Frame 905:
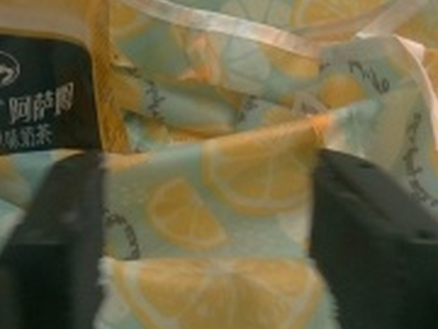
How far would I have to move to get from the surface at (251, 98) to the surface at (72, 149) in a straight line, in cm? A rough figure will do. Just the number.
9
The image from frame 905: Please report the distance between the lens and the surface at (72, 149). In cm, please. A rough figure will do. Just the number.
16
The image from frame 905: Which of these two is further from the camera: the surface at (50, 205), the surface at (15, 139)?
surface at (15, 139)
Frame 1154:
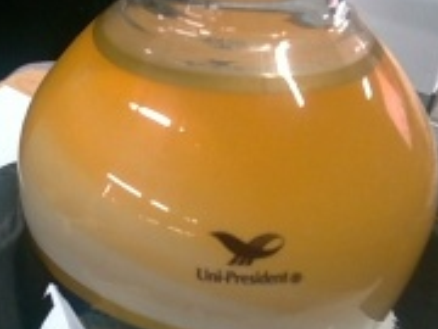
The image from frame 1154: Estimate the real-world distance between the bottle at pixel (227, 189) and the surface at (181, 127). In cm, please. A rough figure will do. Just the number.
1
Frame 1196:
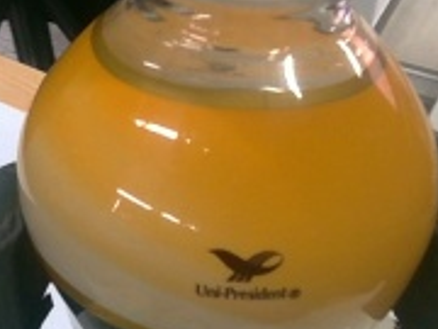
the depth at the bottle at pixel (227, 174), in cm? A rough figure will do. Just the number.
6
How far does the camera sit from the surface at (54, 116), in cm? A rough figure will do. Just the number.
7
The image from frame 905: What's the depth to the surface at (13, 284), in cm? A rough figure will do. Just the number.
7
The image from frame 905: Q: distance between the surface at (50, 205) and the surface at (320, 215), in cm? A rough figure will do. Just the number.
5
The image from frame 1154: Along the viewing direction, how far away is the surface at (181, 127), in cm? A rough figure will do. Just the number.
6
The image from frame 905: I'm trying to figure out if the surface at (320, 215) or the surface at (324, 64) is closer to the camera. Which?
surface at (320, 215)
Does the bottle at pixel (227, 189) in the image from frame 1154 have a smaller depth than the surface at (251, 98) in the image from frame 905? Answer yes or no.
Yes.
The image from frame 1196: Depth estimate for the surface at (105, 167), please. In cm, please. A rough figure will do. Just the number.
6
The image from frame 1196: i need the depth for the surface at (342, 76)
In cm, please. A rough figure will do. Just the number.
7
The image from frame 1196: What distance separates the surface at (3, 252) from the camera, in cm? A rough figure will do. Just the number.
7
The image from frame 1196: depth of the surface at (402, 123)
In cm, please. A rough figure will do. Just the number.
7
